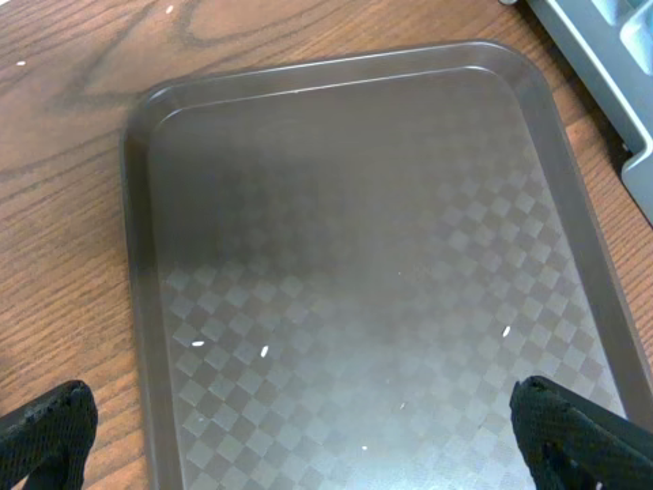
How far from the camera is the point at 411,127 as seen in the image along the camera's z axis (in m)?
0.32

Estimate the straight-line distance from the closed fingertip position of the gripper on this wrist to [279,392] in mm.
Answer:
183

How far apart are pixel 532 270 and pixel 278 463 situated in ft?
0.67

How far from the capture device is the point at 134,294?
274 mm

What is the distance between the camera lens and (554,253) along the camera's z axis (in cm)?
30.7

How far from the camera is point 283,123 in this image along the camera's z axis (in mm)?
313

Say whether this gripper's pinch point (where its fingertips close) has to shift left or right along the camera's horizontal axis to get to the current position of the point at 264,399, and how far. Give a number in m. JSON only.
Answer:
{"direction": "left", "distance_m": 0.032}

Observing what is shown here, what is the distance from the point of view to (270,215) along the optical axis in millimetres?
295

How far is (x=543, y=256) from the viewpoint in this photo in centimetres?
30.6

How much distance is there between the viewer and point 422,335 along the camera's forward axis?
0.28m

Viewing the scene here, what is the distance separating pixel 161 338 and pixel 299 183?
135 mm

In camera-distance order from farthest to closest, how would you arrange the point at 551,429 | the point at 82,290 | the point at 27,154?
the point at 27,154 → the point at 82,290 → the point at 551,429

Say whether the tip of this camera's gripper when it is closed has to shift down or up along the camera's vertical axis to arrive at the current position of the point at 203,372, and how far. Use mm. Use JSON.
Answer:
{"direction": "down", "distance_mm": 44}

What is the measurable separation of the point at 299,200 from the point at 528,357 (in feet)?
0.59

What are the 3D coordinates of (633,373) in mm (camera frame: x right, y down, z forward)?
(191, 80, 282)

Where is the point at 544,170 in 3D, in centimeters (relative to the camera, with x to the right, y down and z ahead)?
(15.5, -5.3, 32.2)

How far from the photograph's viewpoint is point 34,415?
7.3cm

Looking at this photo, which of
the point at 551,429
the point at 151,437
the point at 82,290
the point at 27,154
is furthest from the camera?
the point at 27,154

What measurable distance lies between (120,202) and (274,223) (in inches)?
4.16

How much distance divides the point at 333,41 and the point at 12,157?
24.7 centimetres

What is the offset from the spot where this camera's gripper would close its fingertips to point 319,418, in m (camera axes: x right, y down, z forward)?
(0.001, 0.071, 0.171)

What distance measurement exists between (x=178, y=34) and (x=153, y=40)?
20mm

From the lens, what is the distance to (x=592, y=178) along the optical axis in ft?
1.06

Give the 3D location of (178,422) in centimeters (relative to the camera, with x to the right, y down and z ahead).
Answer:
(-8.8, 10.6, 25.9)

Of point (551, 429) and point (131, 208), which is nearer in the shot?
point (551, 429)

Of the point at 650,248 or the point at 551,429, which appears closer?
the point at 551,429

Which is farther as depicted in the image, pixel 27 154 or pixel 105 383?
pixel 27 154
